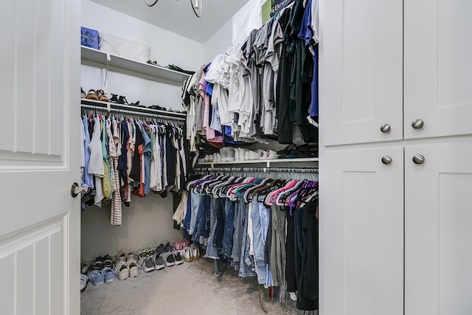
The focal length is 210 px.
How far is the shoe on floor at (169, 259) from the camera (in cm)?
226.5
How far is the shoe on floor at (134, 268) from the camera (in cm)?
206.1
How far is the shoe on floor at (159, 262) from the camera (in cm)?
219.3
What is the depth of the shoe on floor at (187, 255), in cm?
235.7
